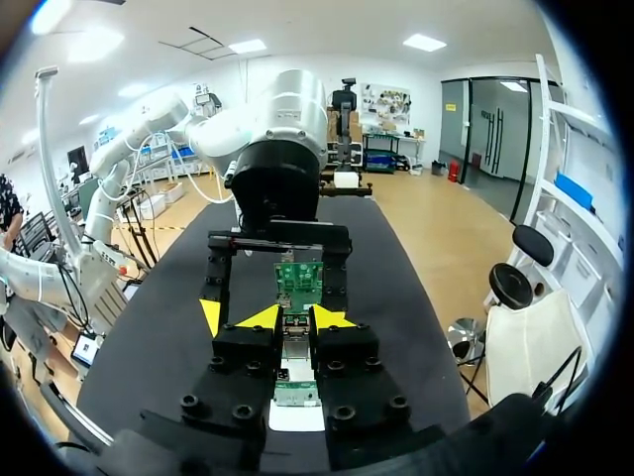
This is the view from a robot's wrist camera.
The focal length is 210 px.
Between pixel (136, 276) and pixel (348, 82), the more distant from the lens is pixel (348, 82).
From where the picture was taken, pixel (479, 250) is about 1.6 meters away.
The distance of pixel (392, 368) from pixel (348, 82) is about 2.6 meters.
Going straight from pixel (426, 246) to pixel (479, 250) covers 0.7 meters.
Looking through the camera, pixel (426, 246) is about 1.7 meters away.
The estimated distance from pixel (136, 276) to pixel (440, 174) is 5.3 meters.
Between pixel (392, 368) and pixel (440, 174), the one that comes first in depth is pixel (392, 368).
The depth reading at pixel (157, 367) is 0.2 meters.
